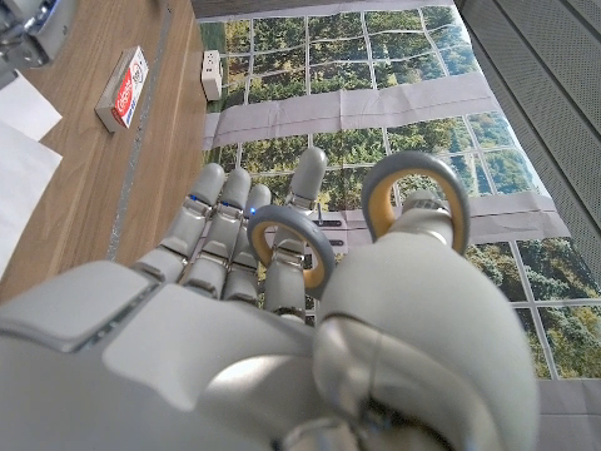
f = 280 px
Who's farther from the camera here, the spot at pixel x=582, y=338 or the box near x=125, y=87? Answer in a sentence. My answer is the spot at pixel x=582, y=338.
What's nearer the camera in this picture, the spot at pixel x=100, y=50 or the spot at pixel x=422, y=113? Answer in a sentence. The spot at pixel x=100, y=50 is closest.
Report the depth value at the spot at pixel x=457, y=130. (in m) Tell me briefly. Around 0.725 metres.
I want to know how far the spot at pixel x=508, y=93 is from the camera. (in m) Answer in a sentence. The spot at pixel x=508, y=93 sits about 1.631 metres away.
